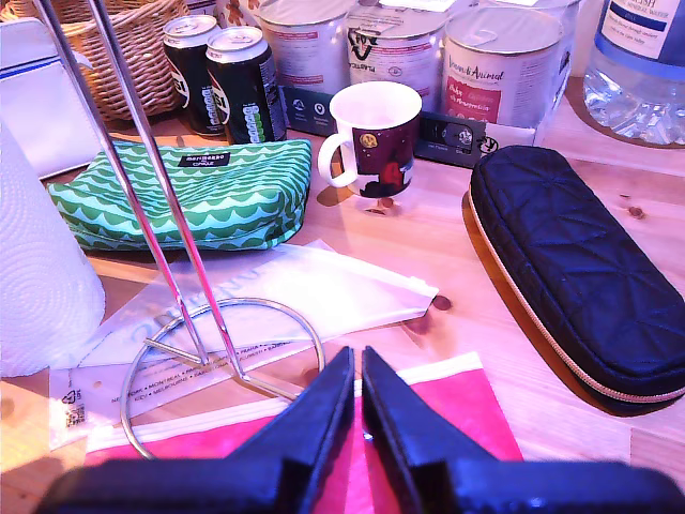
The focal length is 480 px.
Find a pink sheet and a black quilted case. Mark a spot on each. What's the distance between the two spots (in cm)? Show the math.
Pink sheet: at (477, 413), depth ≈ 30.3 cm
Black quilted case: at (578, 267), depth ≈ 32.5 cm
Difference in the image plane ≈ 11.7 cm
Depth difference = 32.5 - 30.3 = 2.2 cm
Distance = sqrt(difference in the image plane^2 + depth difference^2) = sqrt(11.7^2 + 2.2^2) = 11.9 cm
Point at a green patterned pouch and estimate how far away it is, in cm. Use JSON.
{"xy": [193, 194], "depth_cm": 43.2}
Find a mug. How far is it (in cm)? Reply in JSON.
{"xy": [377, 136], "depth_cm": 40.8}
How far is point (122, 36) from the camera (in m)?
0.51
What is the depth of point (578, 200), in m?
0.37
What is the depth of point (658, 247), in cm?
39.4
